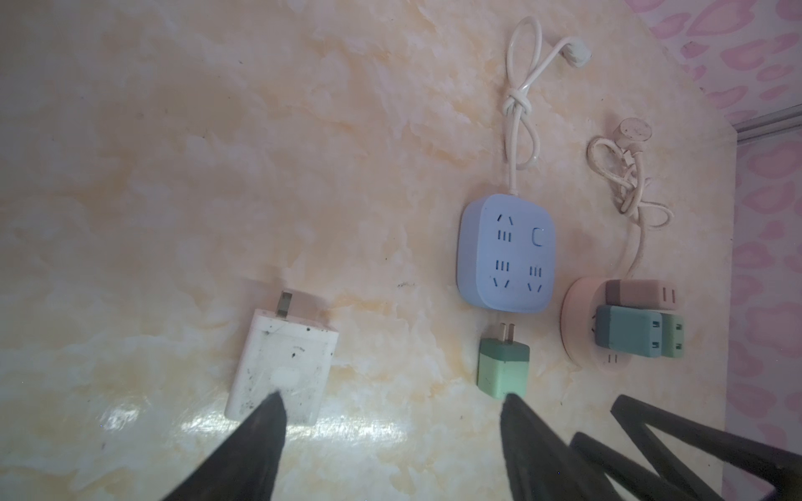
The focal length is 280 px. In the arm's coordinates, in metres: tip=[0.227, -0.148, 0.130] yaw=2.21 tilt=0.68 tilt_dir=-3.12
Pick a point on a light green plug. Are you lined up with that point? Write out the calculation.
Light green plug: at (502, 376)
Where the gripper would land if lowered vertically: (323, 346)
Gap right in the picture ≈ 0.158 m
Gap up in the picture ≈ -0.043 m
Picture right, in the arm's axes = (cos(yaw), sin(yaw)) = (cos(2.21), sin(2.21)) = (-0.597, 0.803)
Picture up, in the arm's axes = (-sin(yaw), cos(yaw)) = (-0.803, -0.597)
Move = gap right · picture right + gap up · picture up = 0.158 · (-0.597, 0.803) + (-0.043) · (-0.803, -0.597) = (-0.060, 0.153) m
New position = tip + move = (0.227, -0.148) + (-0.060, 0.153) = (0.167, 0.005) m
Distance to move = √((-0.060)² + 0.153²) = 0.164 m
Lined up (within 0.02 m)? 0.164 ≥ 0.02, so no
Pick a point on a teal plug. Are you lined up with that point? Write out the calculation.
Teal plug: at (628, 327)
Where the gripper would land if lowered vertically: (323, 346)
Gap right in the picture ≈ 0.289 m
Gap up in the picture ≈ -0.008 m (measured parallel to the ground, though from here the point appears above the landing spot)
Picture right, in the arm's axes = (cos(yaw), sin(yaw)) = (cos(2.21), sin(2.21)) = (-0.597, 0.803)
Picture up, in the arm's axes = (-sin(yaw), cos(yaw)) = (-0.803, -0.597)
Move = gap right · picture right + gap up · picture up = 0.289 · (-0.597, 0.803) + (-0.008) · (-0.803, -0.597) = (-0.166, 0.237) m
New position = tip + move = (0.227, -0.148) + (-0.166, 0.237) = (0.061, 0.089) m
Distance to move = √((-0.166)² + 0.237²) = 0.289 m
Lined up (within 0.02 m)? 0.289 ≥ 0.02, so no
